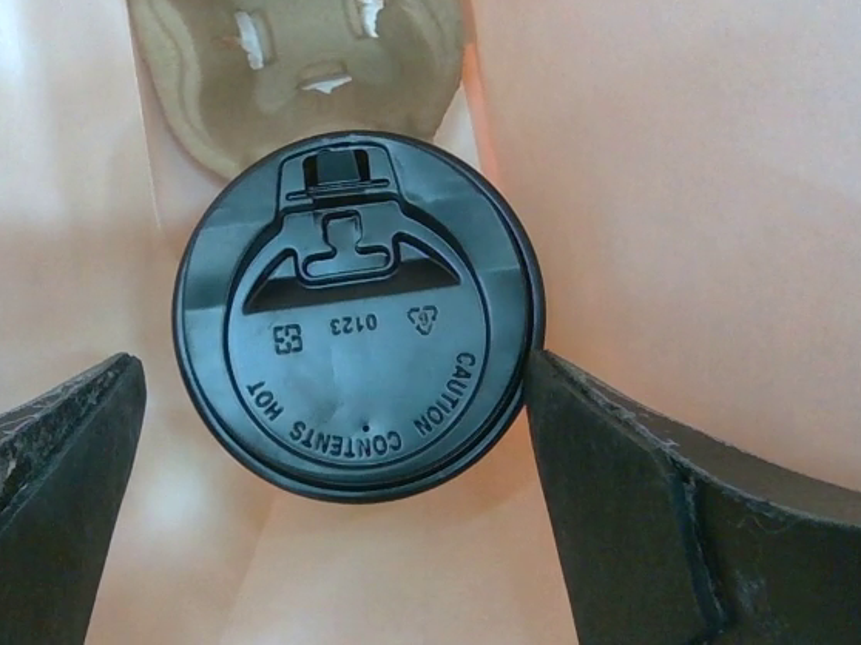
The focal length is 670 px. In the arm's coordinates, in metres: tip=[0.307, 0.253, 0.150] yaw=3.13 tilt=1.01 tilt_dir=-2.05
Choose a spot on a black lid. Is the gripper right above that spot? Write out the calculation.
Black lid: pixel (358, 289)
Spot straight below the gripper: (139, 329)
Offset right in the picture: about -0.002 m
Offset up in the picture: about 0.018 m
Picture right, in the arm's axes = (cos(yaw), sin(yaw)) = (cos(3.13), sin(3.13)) = (-1.000, 0.012)
Picture up, in the arm's axes = (-sin(yaw), cos(yaw)) = (-0.012, -1.000)
Move = offset right * picture right + offset up * picture up = -0.002 * (-1.000, 0.012) + 0.018 * (-0.012, -1.000) = (0.002, -0.018) m
Goal = tip + move = (0.307, 0.253) + (0.002, -0.018) = (0.309, 0.235) m
Distance to move = sqrt(0.002^2 + (-0.018)^2) = 0.018 m
Lined up (within 0.02 m)? 0.018 < 0.02, so yes
